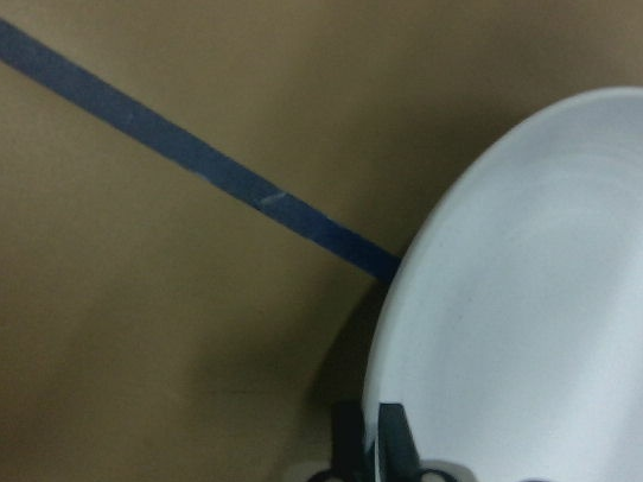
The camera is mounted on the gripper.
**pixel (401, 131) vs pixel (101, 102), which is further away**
Pixel (401, 131)

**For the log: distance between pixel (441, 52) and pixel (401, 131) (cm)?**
2.9 cm

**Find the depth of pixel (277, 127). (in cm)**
17.5 cm

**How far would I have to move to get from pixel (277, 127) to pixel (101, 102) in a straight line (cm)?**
5.2 cm

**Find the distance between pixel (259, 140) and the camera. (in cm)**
17.4 cm

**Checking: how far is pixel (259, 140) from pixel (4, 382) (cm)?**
10.8 cm

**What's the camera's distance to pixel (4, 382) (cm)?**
16.9 cm

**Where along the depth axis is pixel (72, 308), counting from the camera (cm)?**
17.0 cm

